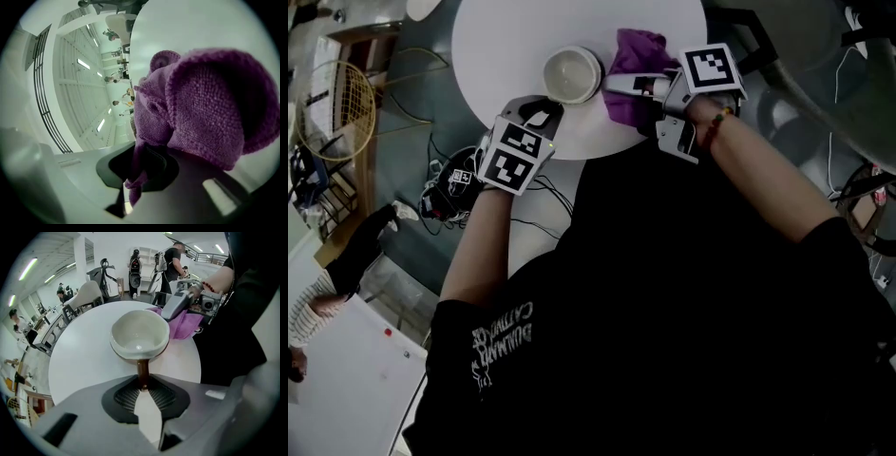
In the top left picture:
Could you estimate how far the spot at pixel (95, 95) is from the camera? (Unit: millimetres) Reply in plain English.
From where the picture was taken, the spot at pixel (95, 95) is about 4058 mm away.
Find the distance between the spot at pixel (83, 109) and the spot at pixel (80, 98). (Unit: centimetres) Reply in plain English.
The estimated distance from the spot at pixel (80, 98) to the spot at pixel (83, 109) is 51.1 cm.
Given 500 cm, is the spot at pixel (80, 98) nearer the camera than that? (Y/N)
Y
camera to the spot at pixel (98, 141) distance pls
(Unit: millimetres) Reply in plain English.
The spot at pixel (98, 141) sits 3158 mm from the camera.
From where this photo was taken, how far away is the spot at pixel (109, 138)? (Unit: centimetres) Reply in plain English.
The z-distance from the camera to the spot at pixel (109, 138) is 492.0 cm.
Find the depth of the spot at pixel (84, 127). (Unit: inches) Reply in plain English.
Along the camera's viewing axis, the spot at pixel (84, 127) is 92.7 in out.
